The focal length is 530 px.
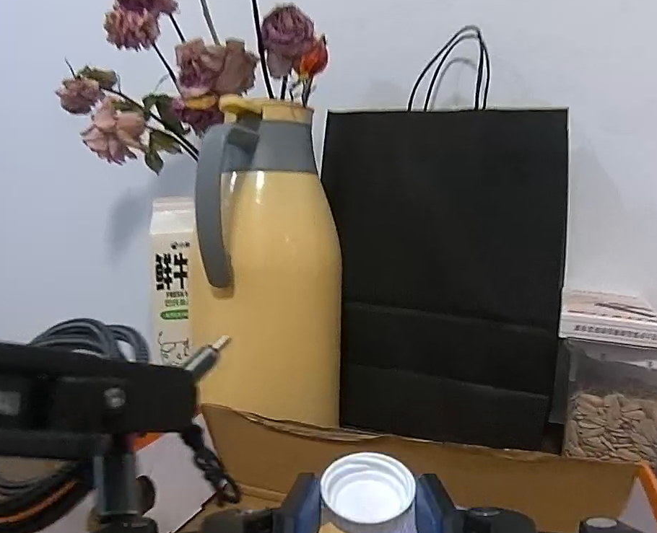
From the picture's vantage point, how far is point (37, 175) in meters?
0.947

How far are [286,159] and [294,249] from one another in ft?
0.257

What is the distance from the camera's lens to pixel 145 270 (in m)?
0.823

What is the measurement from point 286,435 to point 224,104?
0.258m

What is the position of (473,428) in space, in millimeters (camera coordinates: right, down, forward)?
(138, 152, 480)

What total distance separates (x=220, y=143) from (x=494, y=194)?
24.4 centimetres

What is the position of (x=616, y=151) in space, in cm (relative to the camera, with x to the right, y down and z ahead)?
(30.5, -13.6, 51.2)

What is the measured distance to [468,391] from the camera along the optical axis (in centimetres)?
48.2

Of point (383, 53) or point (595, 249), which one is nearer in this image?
point (595, 249)

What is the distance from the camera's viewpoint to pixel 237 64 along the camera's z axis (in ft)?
1.611

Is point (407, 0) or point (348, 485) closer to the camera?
point (348, 485)

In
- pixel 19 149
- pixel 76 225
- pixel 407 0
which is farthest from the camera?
pixel 19 149

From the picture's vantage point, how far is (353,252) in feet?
1.796

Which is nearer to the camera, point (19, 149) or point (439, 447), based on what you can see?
point (439, 447)

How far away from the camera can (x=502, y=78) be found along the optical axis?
1.846 ft

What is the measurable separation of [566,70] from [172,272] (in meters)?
0.484

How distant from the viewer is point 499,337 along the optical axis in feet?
1.538

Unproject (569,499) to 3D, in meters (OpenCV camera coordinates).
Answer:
(0.157, 0.148, 0.300)

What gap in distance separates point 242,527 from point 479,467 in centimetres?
27.2

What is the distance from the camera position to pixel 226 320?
16.74 inches

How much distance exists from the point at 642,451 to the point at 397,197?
0.334 metres

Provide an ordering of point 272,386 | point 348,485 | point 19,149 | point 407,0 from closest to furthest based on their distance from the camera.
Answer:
point 348,485 → point 272,386 → point 407,0 → point 19,149

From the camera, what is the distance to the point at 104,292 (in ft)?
2.870
